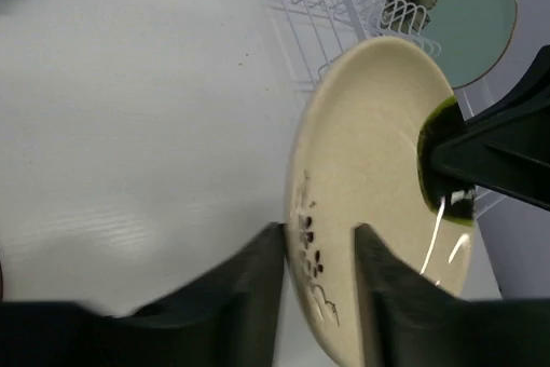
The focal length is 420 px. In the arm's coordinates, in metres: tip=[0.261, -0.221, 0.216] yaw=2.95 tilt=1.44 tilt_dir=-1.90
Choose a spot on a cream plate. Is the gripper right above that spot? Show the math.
Cream plate: pixel (353, 163)
Going straight down, the gripper lands at: (106, 312)
Error right in the image ≈ 0.026 m
Error up in the image ≈ 0.041 m
Image right, in the arm's axes = (cos(yaw), sin(yaw)) = (cos(2.95), sin(2.95)) = (-0.982, 0.190)
Image up, in the arm's axes = (-sin(yaw), cos(yaw)) = (-0.190, -0.982)
Move = error right × image right + error up × image up = 0.026 × (-0.982, 0.190) + 0.041 × (-0.190, -0.982) = (-0.033, -0.035) m
New position = tip + move = (0.261, -0.221) + (-0.033, -0.035) = (0.228, -0.256) m
Length of the move = √((-0.033)² + (-0.035)²) = 0.048 m
Lined up (within 0.02 m)? 0.048 ≥ 0.02, so no
